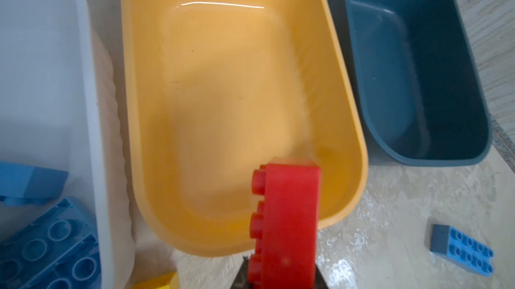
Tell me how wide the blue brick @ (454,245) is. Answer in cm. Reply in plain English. Just about 3.5 cm.
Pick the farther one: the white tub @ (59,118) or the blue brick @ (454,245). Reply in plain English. The blue brick is deeper.
